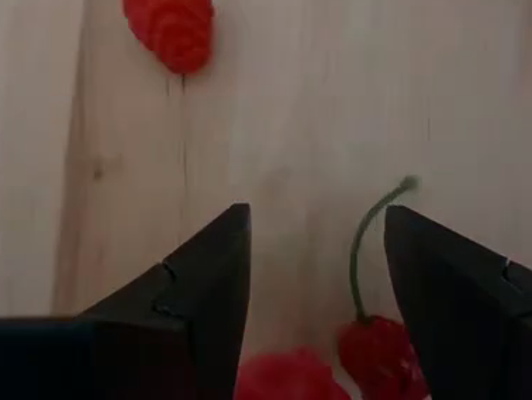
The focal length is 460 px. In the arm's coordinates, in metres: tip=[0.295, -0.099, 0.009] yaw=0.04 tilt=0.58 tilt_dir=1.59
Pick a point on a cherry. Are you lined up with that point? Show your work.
Cherry: pixel (380, 351)
Going straight down, the gripper lands at: (314, 233)
Error right in the image ~ 0.017 m
Error up in the image ~ -0.030 m
Image right, in the arm's axes = (cos(yaw), sin(yaw)) = (cos(0.04), sin(0.04)) = (0.999, 0.040)
Image up, in the arm's axes = (-sin(yaw), cos(yaw)) = (-0.040, 0.999)
Move = error right * image right + error up * image up = 0.017 * (0.999, 0.040) + (-0.030) * (-0.040, 0.999) = (0.018, -0.029) m
Goal = tip + move = (0.295, -0.099) + (0.018, -0.029) = (0.313, -0.128) m
Length of the move = sqrt(0.018**2 + (-0.029)**2) = 0.034 m
Lined up (within 0.02 m)? 0.034 >= 0.02, so no
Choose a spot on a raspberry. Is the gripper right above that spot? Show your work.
Raspberry: pixel (169, 17)
Going straight down, the gripper lands at: (314, 233)
Error right in the image ~ -0.038 m
Error up in the image ~ 0.055 m
Image right, in the arm's axes = (cos(yaw), sin(yaw)) = (cos(0.04), sin(0.04)) = (0.999, 0.040)
Image up, in the arm's axes = (-sin(yaw), cos(yaw)) = (-0.040, 0.999)
Move = error right * image right + error up * image up = -0.038 * (0.999, 0.040) + 0.055 * (-0.040, 0.999) = (-0.040, 0.053) m
Goal = tip + move = (0.295, -0.099) + (-0.040, 0.053) = (0.255, -0.046) m
Length of the move = sqrt((-0.040)**2 + 0.053**2) = 0.066 m
Lined up (within 0.02 m)? 0.066 >= 0.02, so no
